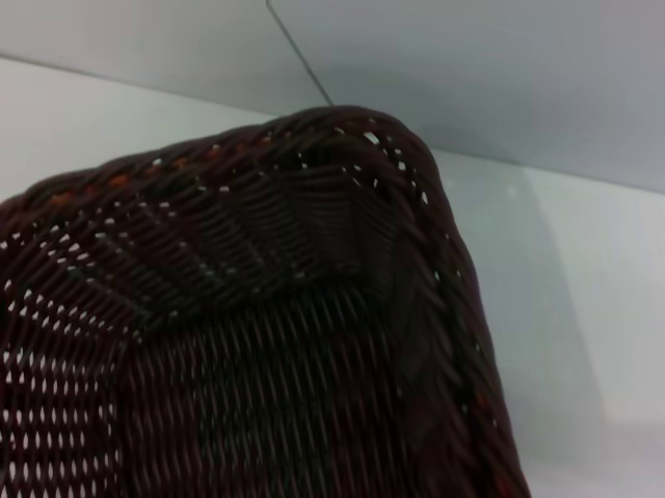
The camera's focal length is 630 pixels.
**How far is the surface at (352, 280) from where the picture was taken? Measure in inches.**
12

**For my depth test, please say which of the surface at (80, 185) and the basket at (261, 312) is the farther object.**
basket at (261, 312)

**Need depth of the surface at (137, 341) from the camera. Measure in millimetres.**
337

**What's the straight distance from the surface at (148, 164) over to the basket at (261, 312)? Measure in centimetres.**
10

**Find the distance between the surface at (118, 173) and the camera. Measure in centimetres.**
26

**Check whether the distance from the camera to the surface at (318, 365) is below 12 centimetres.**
No

